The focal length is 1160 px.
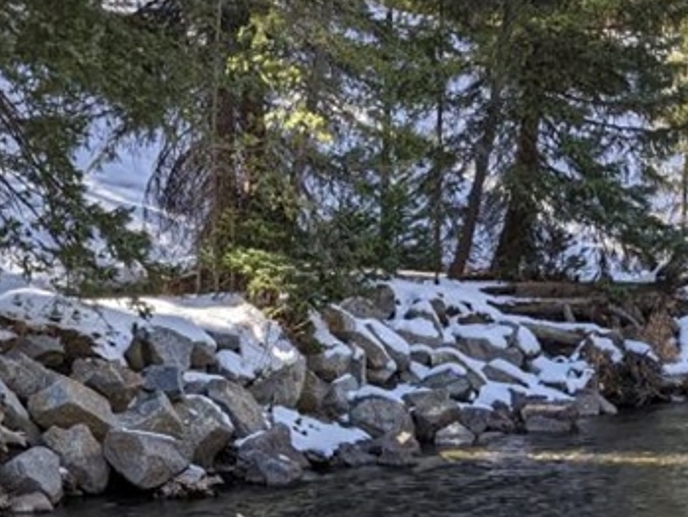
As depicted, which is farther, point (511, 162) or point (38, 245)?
point (511, 162)

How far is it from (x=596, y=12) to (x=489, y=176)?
3738 mm

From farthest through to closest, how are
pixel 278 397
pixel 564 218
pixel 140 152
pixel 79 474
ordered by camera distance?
pixel 140 152 > pixel 564 218 > pixel 278 397 > pixel 79 474

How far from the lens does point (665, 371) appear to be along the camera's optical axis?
1931 cm

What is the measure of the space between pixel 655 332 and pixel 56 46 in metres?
12.8

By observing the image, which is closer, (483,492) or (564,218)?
(483,492)

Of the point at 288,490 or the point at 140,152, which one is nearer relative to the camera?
the point at 288,490

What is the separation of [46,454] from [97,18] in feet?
15.2

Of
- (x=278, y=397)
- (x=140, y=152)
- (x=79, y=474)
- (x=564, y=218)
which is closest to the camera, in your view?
(x=79, y=474)

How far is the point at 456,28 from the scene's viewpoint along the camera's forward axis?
20.1 meters

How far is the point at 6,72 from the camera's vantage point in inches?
481

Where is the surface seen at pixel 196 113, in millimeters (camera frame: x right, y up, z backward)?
(-1796, 1759, -13973)

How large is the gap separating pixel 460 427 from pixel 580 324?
5.14 m

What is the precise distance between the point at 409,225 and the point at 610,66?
187 inches

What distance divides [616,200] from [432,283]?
348 centimetres

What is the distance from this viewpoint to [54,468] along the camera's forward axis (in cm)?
1152

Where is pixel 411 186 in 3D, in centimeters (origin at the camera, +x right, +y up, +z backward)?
(116, 125, -2015)

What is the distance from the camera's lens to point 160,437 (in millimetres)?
12284

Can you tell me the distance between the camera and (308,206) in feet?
50.2

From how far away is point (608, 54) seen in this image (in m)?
20.1

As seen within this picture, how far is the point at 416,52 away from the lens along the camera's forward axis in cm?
1683

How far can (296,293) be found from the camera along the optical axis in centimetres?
1502

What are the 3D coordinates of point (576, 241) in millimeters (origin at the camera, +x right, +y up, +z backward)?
(4440, 326, -22318)
